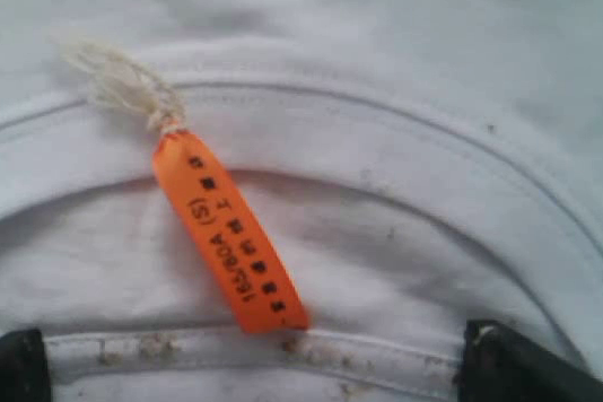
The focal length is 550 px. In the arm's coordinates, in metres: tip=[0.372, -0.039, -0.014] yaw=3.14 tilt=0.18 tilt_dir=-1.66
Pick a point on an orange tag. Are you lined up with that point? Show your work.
Orange tag: pixel (230, 233)
Where the gripper would land: (255, 365)
Gap right in the picture ≈ -0.004 m
Gap up in the picture ≈ 0.032 m
Picture right, in the arm's axes = (cos(yaw), sin(yaw)) = (cos(3.14), sin(3.14)) = (-1.000, 0.002)
Picture up, in the arm's axes = (-sin(yaw), cos(yaw)) = (-0.002, -1.000)
Move = gap right * picture right + gap up * picture up = -0.004 * (-1.000, 0.002) + 0.032 * (-0.002, -1.000) = (0.004, -0.032) m
Goal = tip + move = (0.372, -0.039) + (0.004, -0.032) = (0.376, -0.071) m
Distance to move = sqrt(0.004^2 + (-0.032)^2) = 0.032 m
Lined up (within 0.02 m)? 0.032 >= 0.02, so no
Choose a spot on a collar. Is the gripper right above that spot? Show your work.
Collar: pixel (385, 141)
Where the gripper would land: (255, 365)
Gap right in the picture ≈ 0.027 m
Gap up in the picture ≈ 0.048 m
Picture right, in the arm's axes = (cos(yaw), sin(yaw)) = (cos(3.14), sin(3.14)) = (-1.000, 0.002)
Picture up, in the arm's axes = (-sin(yaw), cos(yaw)) = (-0.002, -1.000)
Move = gap right * picture right + gap up * picture up = 0.027 * (-1.000, 0.002) + 0.048 * (-0.002, -1.000) = (-0.027, -0.048) m
Goal = tip + move = (0.372, -0.039) + (-0.027, -0.048) = (0.345, -0.087) m
Distance to move = sqrt((-0.027)^2 + (-0.048)^2) = 0.055 m
Lined up (within 0.02 m)? 0.055 >= 0.02, so no
